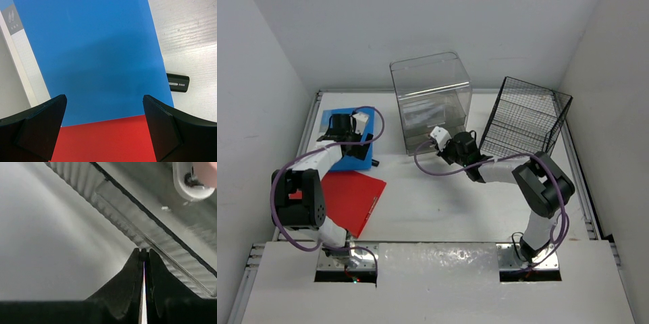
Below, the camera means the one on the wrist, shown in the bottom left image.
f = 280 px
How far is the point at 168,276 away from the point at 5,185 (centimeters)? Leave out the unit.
15.9

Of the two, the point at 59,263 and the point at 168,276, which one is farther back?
point at 59,263

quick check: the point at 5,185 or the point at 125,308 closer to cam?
point at 125,308

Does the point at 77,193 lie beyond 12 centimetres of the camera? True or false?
True

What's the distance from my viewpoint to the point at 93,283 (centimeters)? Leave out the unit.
21.5

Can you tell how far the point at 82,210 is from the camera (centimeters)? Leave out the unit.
22.0

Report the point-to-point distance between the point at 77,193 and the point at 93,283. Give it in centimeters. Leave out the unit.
7.2

